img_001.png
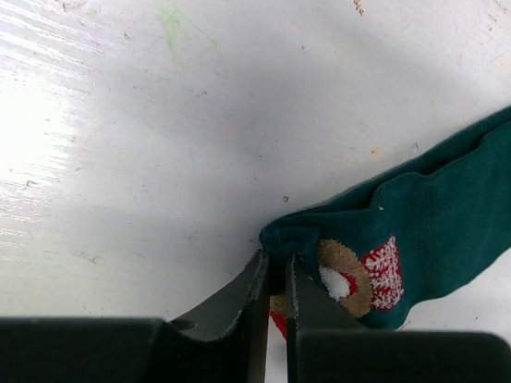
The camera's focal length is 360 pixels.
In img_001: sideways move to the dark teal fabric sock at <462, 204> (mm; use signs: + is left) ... -86
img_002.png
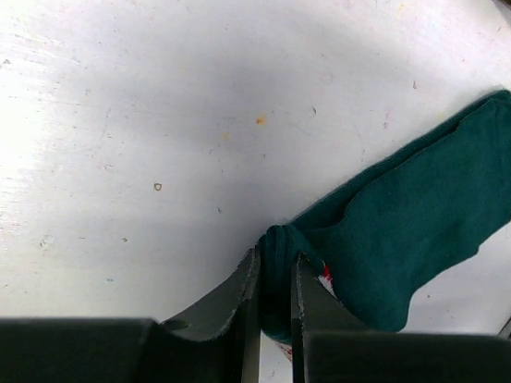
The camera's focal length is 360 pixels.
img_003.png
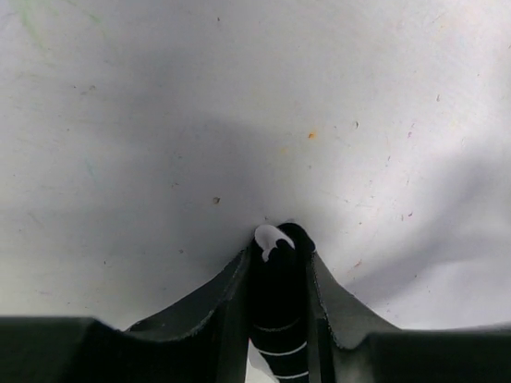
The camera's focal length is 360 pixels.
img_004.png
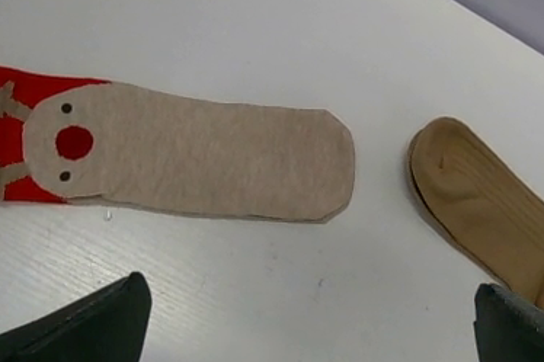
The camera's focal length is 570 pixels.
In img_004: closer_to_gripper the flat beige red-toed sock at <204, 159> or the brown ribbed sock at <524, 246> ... flat beige red-toed sock
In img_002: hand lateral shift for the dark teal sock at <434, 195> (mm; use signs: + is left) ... -76
